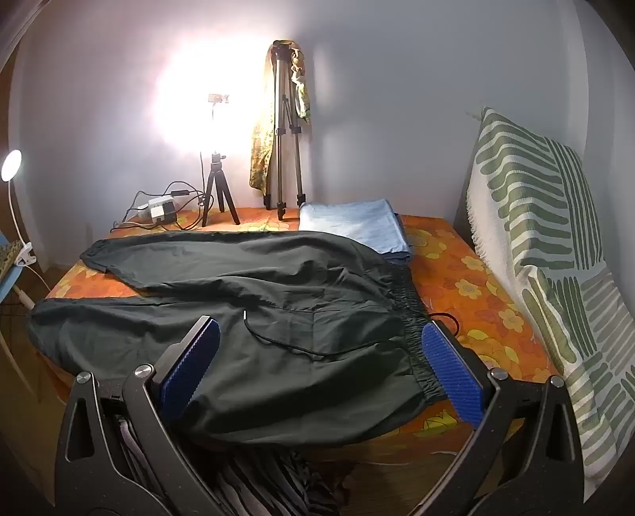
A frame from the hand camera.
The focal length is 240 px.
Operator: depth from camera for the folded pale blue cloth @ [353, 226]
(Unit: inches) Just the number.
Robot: 22.4
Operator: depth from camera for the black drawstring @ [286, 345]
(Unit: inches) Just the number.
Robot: 13.2
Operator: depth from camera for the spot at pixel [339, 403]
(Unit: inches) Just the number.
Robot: 10.2
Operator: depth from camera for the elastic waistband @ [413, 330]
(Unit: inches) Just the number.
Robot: 13.4
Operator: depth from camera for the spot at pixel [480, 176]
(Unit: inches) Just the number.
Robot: 23.6
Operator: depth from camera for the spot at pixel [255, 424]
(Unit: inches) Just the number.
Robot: 8.8
